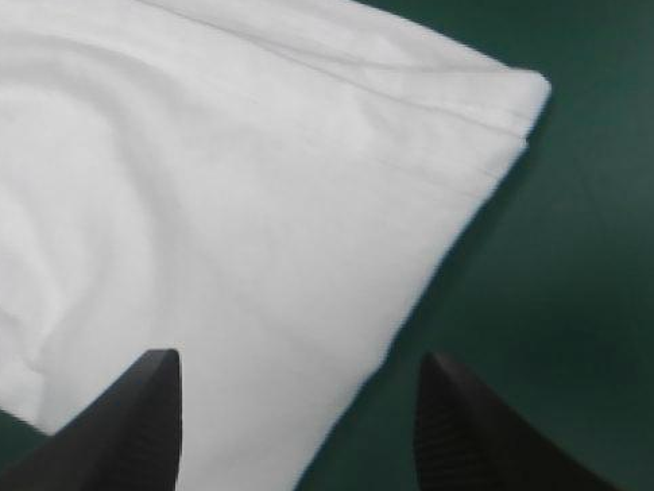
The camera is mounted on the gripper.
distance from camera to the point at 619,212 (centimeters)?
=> 19.3
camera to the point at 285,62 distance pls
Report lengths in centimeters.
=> 22.9
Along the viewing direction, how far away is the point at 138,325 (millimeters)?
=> 245
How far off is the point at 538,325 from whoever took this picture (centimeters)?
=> 20.2
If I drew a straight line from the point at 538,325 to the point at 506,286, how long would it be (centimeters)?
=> 1.4
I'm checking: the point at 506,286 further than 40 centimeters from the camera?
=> No.
